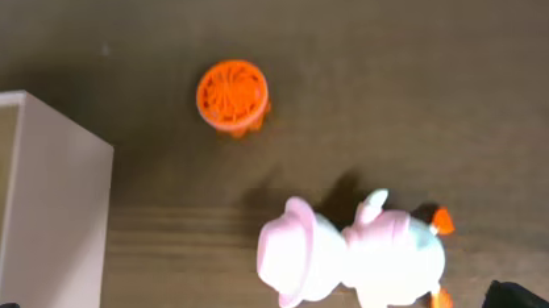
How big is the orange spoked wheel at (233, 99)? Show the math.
Real span ≈ 5.3 cm
Edge pixels: (217, 127), (253, 65)
Span in the image = √((253 − 217)² + (127 − 65)²) = 72 px
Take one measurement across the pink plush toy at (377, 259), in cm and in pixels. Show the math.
Real span ≈ 10.4 cm
Edge pixels: (258, 259), (444, 259)
Span in the image = 444 − 258 = 186 px
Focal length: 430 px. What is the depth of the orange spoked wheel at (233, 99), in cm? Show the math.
Depth = focal length × real span / span in the image = 430 × 5.3 / 72 = 31.7 cm
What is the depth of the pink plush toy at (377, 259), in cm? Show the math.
Depth = focal length × real span / span in the image = 430 × 10.4 / 186 = 24.0 cm
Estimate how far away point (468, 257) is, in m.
0.267
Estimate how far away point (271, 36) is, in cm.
33.8
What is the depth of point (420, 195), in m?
0.282
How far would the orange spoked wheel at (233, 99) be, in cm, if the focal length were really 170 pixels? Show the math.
Depth = focal length × real span / span in the image = 170 × 5.3 / 72 = 12.5 cm
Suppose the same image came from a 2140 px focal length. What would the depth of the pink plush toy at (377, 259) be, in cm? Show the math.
Depth = focal length × real span / span in the image = 2140 × 10.4 / 186 = 119.7 cm
